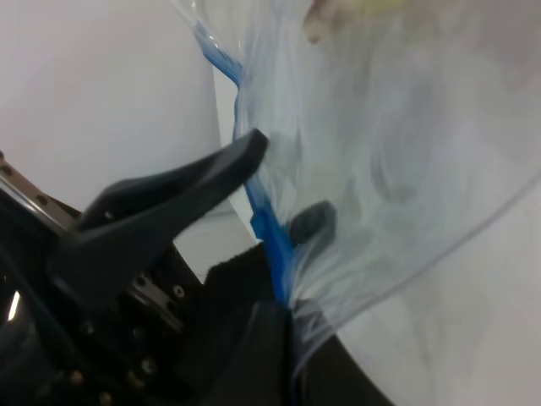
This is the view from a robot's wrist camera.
Input: quick check: the surface at (471,369) or the surface at (65,194) closer to cam?
Output: surface at (471,369)
Input: I'd like the distance from the camera to the surface at (237,379). (Unit: centimeters)
Output: 8
Input: Tell me: the surface at (309,111) or the surface at (184,118), which is nearer the camera?
Output: surface at (309,111)
Input: how much behind the surface at (393,115) is the surface at (112,20)
(Unit: centimeters)
Output: 35
Input: Roughly how far is the surface at (393,115) from the surface at (112,20) in the actual scene, in centimeters?
Output: 48
Input: Estimate the real-world distance between the surface at (65,194) and the surface at (184,118). (Unit: centimeters)
Output: 21
Input: Kindly provide the distance between the surface at (237,379) and the surface at (471,369). (Unit: centimeters)
Output: 21
